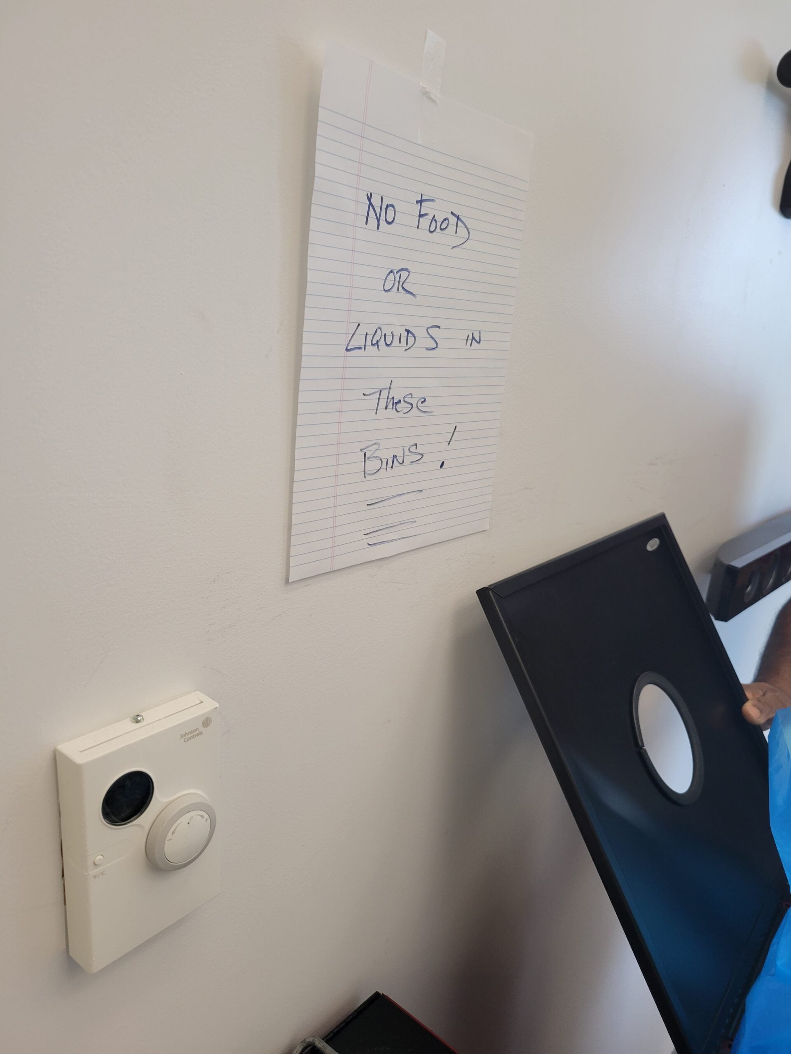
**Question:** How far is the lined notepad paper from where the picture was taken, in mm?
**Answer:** approximately 496 mm

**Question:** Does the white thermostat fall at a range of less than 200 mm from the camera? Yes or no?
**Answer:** no

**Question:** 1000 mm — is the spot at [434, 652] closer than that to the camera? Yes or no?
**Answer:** yes

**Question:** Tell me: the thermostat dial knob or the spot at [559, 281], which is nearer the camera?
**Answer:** the thermostat dial knob

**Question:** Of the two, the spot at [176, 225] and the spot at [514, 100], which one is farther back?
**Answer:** the spot at [514, 100]

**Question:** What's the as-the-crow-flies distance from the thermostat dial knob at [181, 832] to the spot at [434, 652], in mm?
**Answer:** approximately 229 mm

